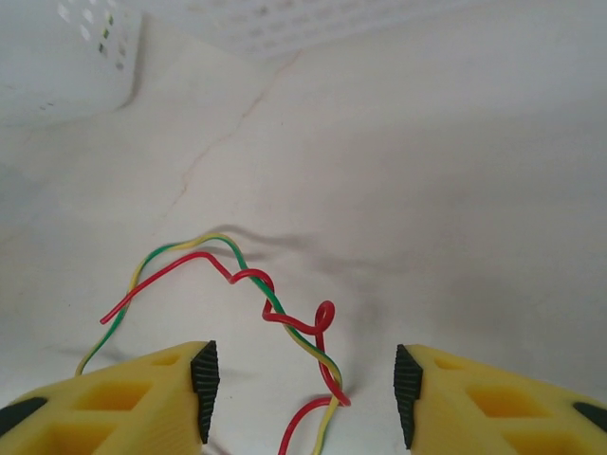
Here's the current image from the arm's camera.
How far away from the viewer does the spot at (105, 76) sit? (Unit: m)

0.206 metres

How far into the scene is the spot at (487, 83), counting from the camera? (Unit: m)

0.151 metres

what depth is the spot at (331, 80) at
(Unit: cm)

18.1 centimetres

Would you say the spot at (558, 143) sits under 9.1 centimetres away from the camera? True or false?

False

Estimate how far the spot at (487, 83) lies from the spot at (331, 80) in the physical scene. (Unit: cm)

7.0 centimetres

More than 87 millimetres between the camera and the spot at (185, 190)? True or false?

True

